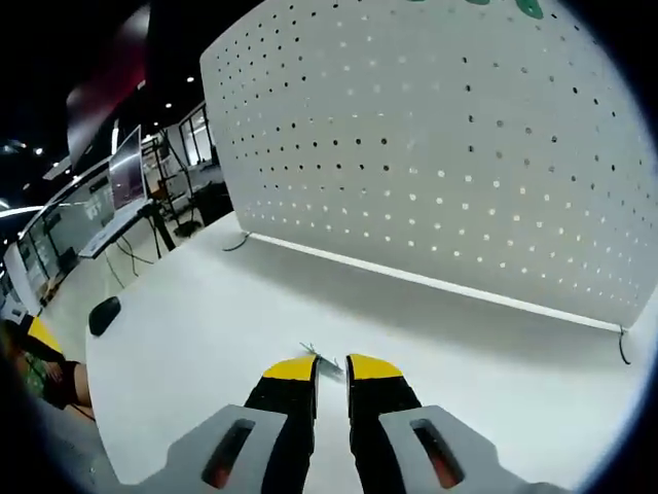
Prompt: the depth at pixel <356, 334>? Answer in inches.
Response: Roughly 7.6 inches.

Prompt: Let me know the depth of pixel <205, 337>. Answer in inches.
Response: Somewhere near 8.1 inches.

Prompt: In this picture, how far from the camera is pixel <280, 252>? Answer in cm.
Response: 33.0 centimeters or so.

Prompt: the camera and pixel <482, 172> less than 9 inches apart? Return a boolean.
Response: true

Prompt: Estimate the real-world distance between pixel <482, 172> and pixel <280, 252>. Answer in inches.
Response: Just about 11.3 inches.

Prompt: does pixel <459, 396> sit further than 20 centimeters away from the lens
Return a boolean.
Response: false

